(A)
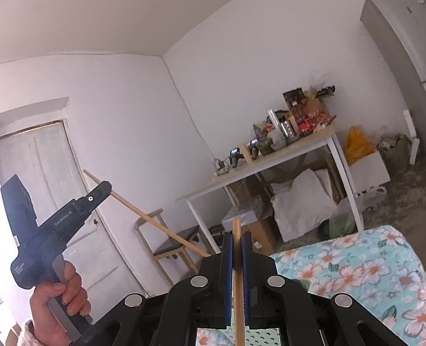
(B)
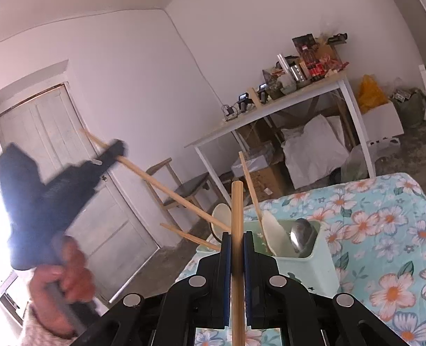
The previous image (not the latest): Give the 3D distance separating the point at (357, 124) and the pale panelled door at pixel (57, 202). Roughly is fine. About 2.9 metres
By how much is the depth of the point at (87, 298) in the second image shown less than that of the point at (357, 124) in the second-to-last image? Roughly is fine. 1.6 metres
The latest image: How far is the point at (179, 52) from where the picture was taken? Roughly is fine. About 2.4 metres
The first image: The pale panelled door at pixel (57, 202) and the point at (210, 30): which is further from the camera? The point at (210, 30)
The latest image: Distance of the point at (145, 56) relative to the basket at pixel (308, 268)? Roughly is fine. About 2.5 metres
